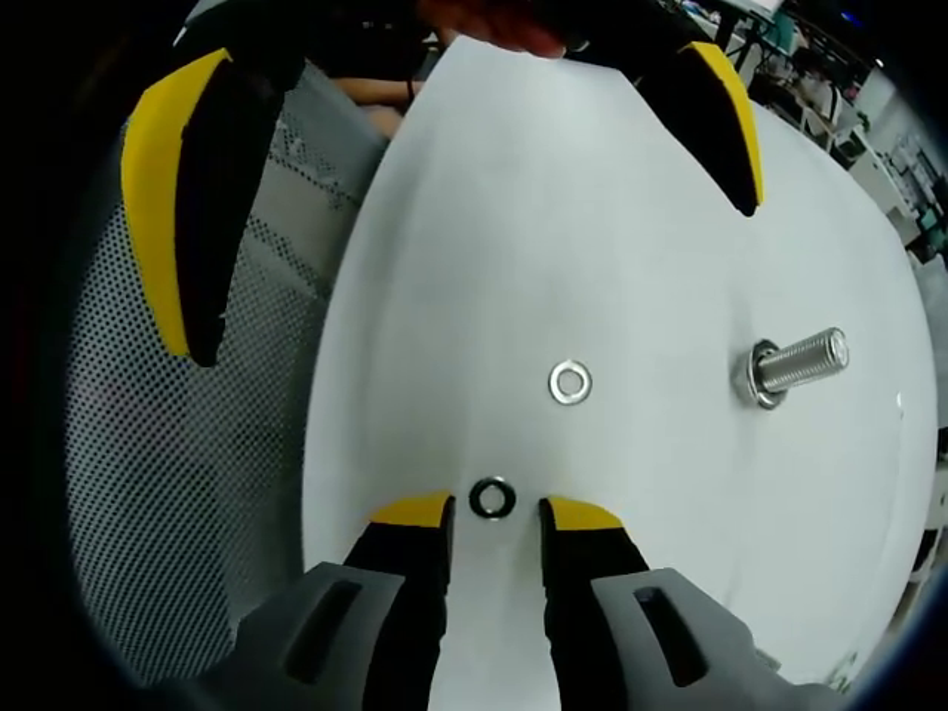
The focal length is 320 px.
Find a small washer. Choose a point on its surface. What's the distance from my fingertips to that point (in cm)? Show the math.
Where the fingertips would meet: at (495, 506), depth ≈ 12.5 cm
Small washer: at (492, 482), depth ≈ 12.6 cm
Forward = object depth - fingertip depth = 12.6 - 12.5 = 0.1 cm
Right of the fingertips ≈ -0.1 cm
Down from the fingertips ≈ -1.2 cm
Straight-line distance = √(forward² + right² + down²) = √(0.1² + (-0.1)² + (-1.2)²) = 1.2 cm
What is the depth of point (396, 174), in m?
0.172
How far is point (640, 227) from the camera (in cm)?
15.1
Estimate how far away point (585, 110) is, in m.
0.183
